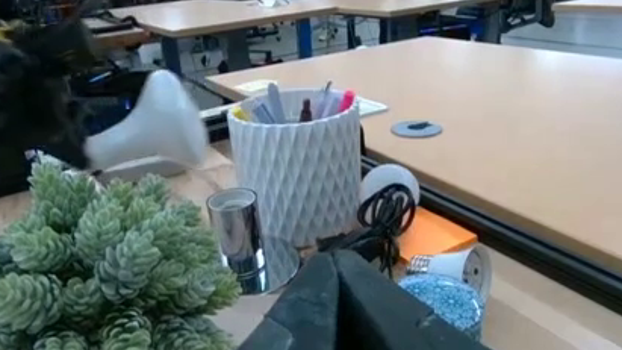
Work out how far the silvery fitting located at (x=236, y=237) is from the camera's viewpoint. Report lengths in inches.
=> 14.7 in
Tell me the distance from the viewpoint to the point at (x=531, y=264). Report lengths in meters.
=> 0.403 m
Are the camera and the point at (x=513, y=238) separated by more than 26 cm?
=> yes
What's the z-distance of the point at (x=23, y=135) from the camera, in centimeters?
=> 41.1 cm
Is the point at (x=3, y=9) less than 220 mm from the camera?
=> no
